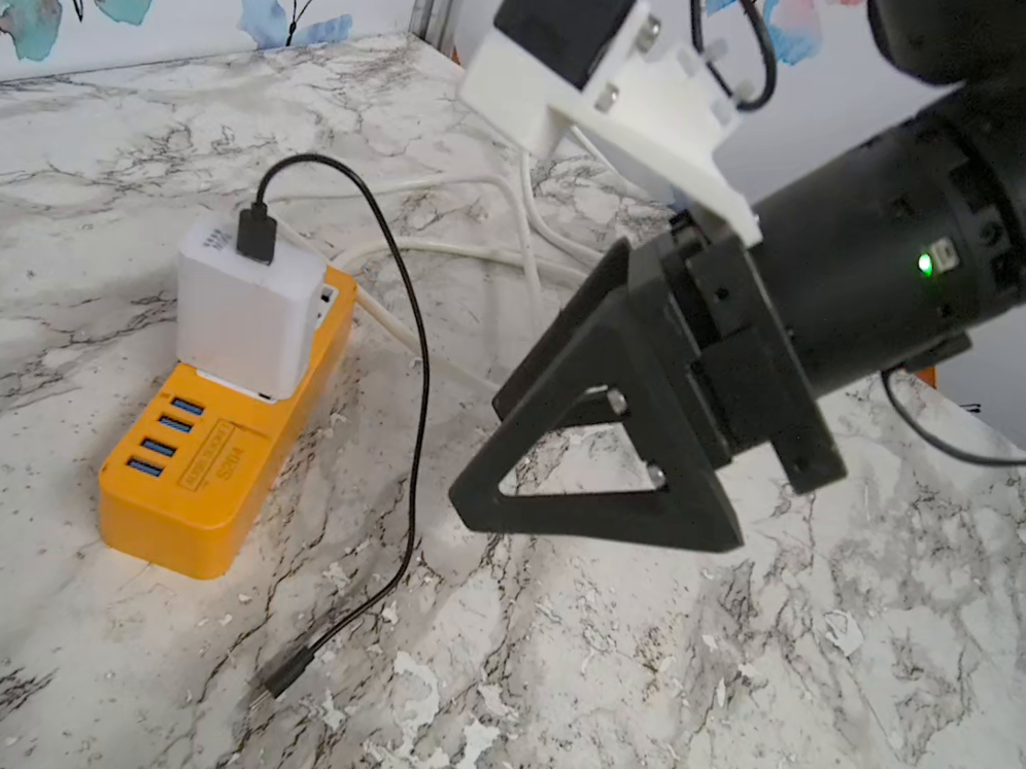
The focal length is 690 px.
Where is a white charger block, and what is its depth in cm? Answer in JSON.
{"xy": [247, 306], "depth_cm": 25.8}
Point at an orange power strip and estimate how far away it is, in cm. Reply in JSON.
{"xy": [193, 468], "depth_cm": 25.2}
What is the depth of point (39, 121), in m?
0.412
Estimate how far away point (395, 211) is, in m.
0.472
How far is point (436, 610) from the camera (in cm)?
28.4
